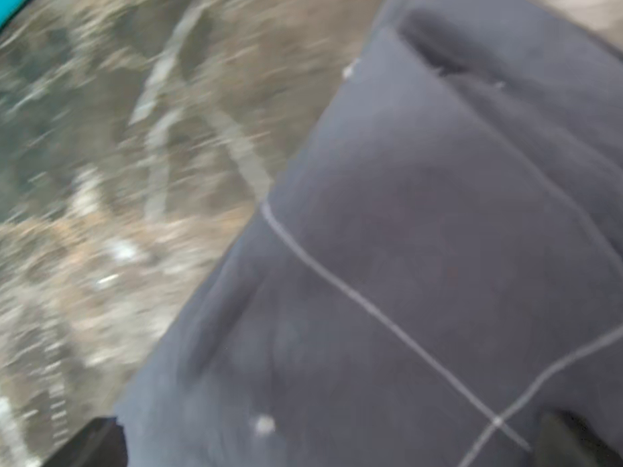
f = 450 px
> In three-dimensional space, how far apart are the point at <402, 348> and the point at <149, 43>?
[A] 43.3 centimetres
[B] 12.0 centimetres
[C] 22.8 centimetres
[B] 12.0 centimetres
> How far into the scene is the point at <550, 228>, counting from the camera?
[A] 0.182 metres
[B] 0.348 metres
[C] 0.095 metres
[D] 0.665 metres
[C] 0.095 metres
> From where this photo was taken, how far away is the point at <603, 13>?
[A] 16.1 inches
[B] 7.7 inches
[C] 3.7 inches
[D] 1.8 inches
[C] 3.7 inches
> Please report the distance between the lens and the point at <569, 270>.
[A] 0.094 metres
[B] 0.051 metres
[A] 0.094 metres
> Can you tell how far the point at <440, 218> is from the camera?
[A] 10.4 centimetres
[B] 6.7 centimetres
[A] 10.4 centimetres
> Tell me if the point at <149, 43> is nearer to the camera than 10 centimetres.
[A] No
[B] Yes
[A] No
